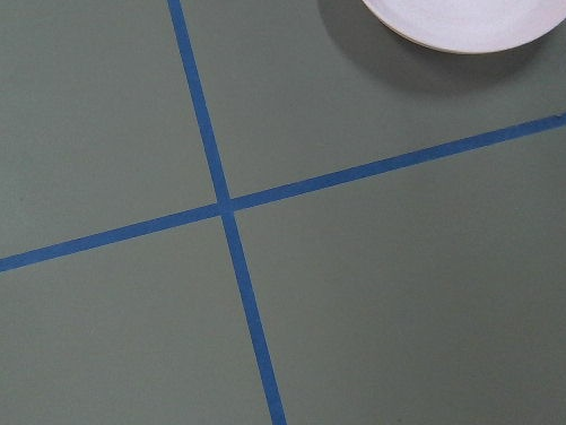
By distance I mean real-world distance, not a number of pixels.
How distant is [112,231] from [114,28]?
164mm

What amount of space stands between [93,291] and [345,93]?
9.67 inches

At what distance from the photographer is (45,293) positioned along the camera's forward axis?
389 mm

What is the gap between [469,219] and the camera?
399mm

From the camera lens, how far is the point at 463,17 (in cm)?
42.1

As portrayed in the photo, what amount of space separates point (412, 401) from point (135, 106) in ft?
1.004

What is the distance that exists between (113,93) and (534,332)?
36.8 cm

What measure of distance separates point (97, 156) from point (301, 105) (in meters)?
0.163

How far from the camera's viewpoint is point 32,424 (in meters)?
0.374

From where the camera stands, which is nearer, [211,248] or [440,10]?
[211,248]

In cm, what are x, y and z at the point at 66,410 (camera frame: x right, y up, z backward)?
(-15.9, -14.5, -37.5)

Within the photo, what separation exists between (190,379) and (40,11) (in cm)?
31.6

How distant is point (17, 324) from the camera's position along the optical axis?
385 millimetres

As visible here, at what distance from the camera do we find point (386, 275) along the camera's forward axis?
1.287 ft

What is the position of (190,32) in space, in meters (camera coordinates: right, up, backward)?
(-0.074, 0.144, -0.422)

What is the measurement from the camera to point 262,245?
39.5cm

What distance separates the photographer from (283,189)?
40.3 centimetres

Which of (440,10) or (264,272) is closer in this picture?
(264,272)

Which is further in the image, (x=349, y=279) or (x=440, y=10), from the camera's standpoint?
(x=440, y=10)

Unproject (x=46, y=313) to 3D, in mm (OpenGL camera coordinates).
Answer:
(-177, -76, -386)

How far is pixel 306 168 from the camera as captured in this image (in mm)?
405
